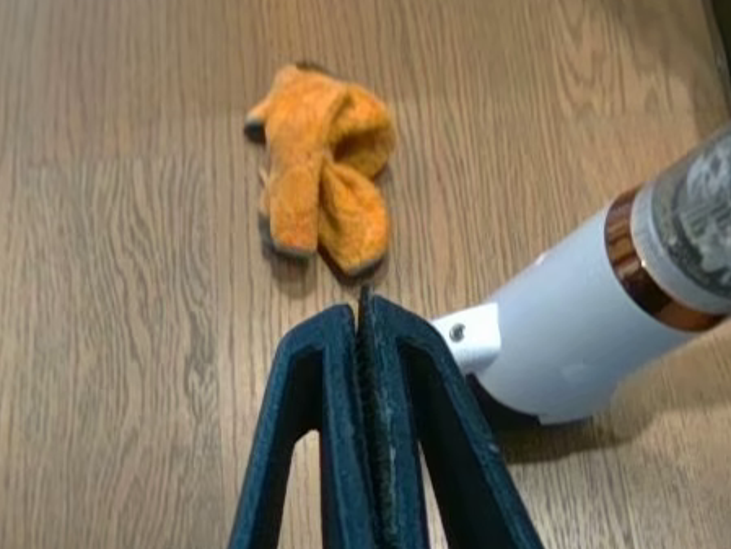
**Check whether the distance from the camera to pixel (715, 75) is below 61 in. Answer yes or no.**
Yes.

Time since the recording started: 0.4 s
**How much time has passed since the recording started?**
It has been 0.4 seconds since the recording started.

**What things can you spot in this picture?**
I can see a crumpled orange cloth, a white cylindrical object with a copper-coloured band, dark gripper fingers and a wood-grain surface.

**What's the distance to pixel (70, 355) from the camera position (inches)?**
26.9

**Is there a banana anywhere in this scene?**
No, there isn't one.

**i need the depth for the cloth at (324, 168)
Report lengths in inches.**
26.9

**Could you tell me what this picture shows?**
A dark gripper is held above a wood-grain surface where a crumpled orange cloth-like item lies near a white cylinder with a shiny copper-coloured band.

